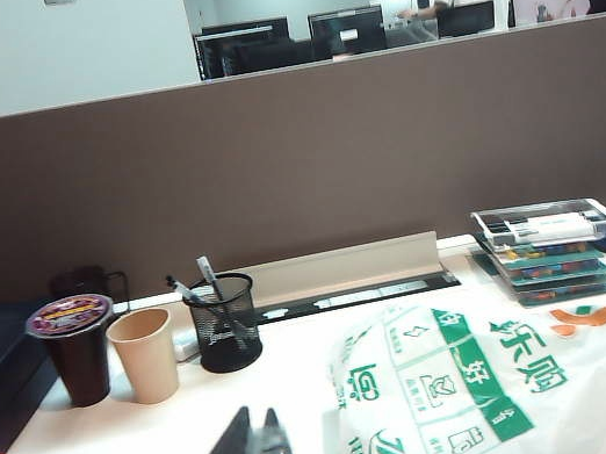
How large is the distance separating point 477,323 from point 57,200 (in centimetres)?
64.6

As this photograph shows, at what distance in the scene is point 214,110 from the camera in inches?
30.45

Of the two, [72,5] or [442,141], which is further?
[72,5]

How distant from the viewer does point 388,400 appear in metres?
0.376

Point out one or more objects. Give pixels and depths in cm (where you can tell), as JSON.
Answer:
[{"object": "mesh pen holder", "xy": [222, 325]}, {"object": "bag", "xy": [483, 402], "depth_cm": 35.6}]

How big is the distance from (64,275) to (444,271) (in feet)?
1.935

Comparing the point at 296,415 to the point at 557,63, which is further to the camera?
the point at 557,63

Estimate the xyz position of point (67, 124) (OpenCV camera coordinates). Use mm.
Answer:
(-336, -146, 756)

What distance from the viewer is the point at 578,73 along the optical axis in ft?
2.688

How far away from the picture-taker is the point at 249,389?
0.630 meters

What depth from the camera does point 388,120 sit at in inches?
31.89

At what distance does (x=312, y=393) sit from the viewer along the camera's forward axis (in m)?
0.603

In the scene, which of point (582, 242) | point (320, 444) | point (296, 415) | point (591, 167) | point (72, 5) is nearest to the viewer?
point (320, 444)

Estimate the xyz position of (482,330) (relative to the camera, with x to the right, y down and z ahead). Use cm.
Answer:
(13.0, 7.5, 38.4)

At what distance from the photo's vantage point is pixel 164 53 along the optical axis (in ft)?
7.344

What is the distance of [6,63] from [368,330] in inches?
76.04

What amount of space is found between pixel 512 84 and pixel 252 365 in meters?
0.573

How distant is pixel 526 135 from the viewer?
0.847 metres
